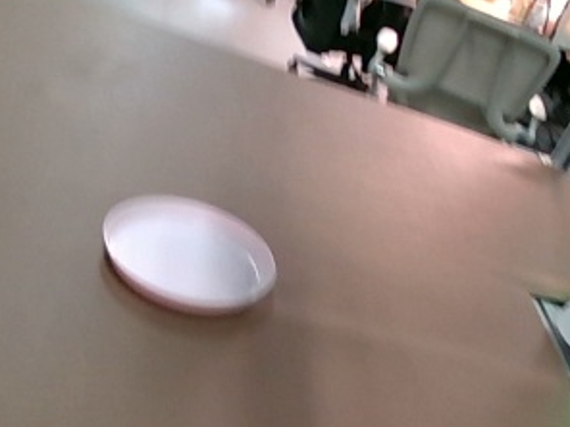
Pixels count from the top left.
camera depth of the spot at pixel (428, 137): 1.4 metres
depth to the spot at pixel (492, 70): 2.2 metres
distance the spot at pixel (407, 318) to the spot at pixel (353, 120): 0.6 metres
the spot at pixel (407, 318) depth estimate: 0.9 metres
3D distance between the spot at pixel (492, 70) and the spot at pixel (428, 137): 0.9 metres
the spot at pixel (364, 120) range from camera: 1.4 metres
